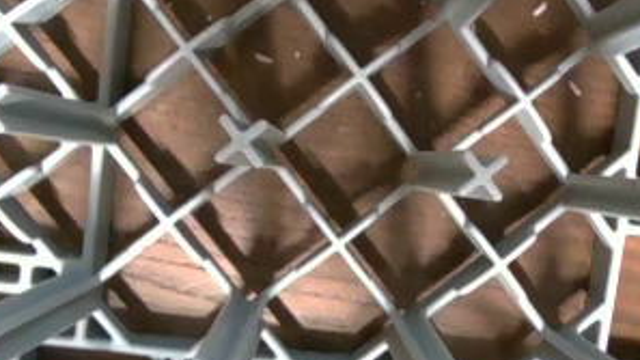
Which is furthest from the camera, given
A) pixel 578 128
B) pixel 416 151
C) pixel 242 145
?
pixel 578 128

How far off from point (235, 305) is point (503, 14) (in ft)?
0.440

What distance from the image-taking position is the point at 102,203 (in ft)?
0.774

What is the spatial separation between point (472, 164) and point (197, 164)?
0.116 meters

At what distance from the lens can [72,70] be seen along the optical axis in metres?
0.240

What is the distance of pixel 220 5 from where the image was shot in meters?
0.242

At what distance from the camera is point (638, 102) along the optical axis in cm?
23.2

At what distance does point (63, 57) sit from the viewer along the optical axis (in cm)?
24.0

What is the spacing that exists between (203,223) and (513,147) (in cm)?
11.0

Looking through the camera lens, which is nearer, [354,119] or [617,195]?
[617,195]

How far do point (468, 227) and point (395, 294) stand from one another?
3.7 cm

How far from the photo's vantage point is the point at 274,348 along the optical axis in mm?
232

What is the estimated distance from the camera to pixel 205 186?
242 mm

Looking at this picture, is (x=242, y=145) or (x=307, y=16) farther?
(x=307, y=16)

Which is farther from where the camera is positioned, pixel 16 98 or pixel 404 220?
pixel 404 220

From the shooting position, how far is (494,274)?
22.6cm

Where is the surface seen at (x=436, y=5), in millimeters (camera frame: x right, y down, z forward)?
(39, -57, 232)

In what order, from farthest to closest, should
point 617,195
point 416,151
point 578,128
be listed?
point 578,128 → point 416,151 → point 617,195

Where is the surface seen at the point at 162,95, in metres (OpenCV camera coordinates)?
(-0.051, -0.027, 0.241)

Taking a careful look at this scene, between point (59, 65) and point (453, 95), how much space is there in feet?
0.429

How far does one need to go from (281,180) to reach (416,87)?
0.056 meters

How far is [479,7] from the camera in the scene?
0.678 ft

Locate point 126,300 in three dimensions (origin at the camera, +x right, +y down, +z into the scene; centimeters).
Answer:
(-6.5, 4.2, 24.3)
